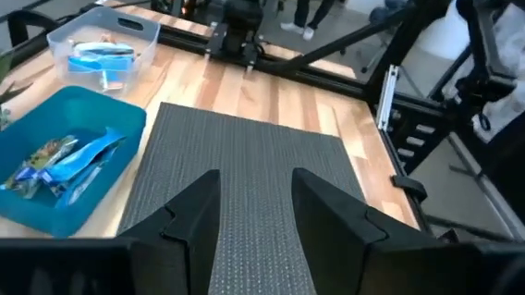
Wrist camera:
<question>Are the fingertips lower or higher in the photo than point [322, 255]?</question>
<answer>Higher</answer>
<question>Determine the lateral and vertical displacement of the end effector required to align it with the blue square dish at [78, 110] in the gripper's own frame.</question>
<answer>Left: 0.24 meters / down: 0.07 meters</answer>
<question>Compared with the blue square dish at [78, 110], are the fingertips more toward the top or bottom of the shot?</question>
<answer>Bottom</answer>
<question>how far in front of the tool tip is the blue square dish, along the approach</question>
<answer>0.33 meters</answer>
